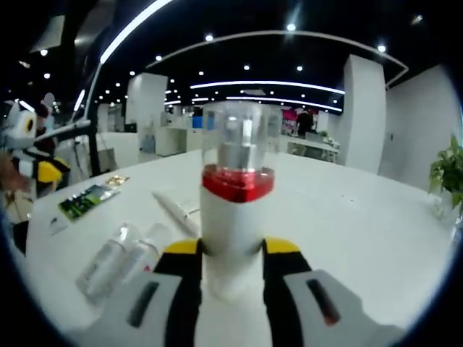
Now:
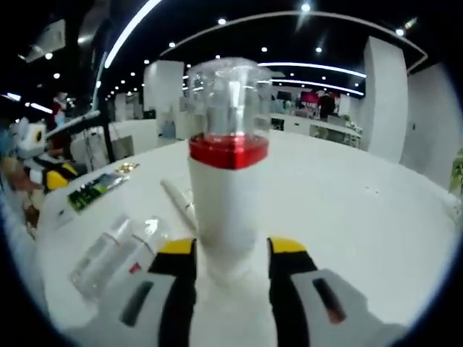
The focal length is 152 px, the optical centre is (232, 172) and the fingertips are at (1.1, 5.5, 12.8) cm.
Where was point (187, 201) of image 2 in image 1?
[185, 211]
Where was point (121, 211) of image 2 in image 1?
[119, 220]
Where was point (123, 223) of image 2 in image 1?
[124, 231]
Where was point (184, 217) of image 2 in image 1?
[180, 226]
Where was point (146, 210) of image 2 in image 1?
[143, 220]
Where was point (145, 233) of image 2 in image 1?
[152, 239]
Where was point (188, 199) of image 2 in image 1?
[185, 210]
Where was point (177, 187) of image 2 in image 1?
[172, 199]
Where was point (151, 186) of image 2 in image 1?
[143, 197]
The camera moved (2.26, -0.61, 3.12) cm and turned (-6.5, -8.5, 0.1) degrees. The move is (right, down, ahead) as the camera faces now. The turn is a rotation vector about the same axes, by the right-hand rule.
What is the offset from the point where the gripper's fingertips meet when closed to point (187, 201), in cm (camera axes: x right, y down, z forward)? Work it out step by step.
Match in image 1: (185, 211)
Lens distortion: too large to triangulate
Estimated depth: about 19.8 cm
Right of the camera: about -6.1 cm
Down from the camera: about 4.0 cm
From the fingertips = (right, down, depth) - fingertips = (-6.1, 4.0, 19.8) - (1.1, 5.5, 12.8) = (-7.2, -1.5, 7.0) cm
Between the fingers? no
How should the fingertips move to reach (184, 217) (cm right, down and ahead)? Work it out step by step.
Match in image 1: (180, 226)
Lens distortion: small
With the camera's turn undone = (180, 226) rotated by (6.5, 8.5, -0.1) degrees = (205, 206)
Shift in x = 205 - 184 = 21 px
Pixels from centre = 205 - 232 = -27 px
Depth = (focal length * move right - pixels from centre * move ahead) / shift = (152 * 2.26 - (-27) * 3.12) / 21 = (343.52 - (-84.24)) / 21 = 427.76 / 21 = 20.4 cm
Right of the camera: about -7.0 cm
Down from the camera: about 6.6 cm
From the fingertips = (right, down, depth) - fingertips = (-7.0, 6.6, 20.4) - (1.1, 5.5, 12.8) = (-8.1, 1.1, 7.6) cm
Between the fingers? no
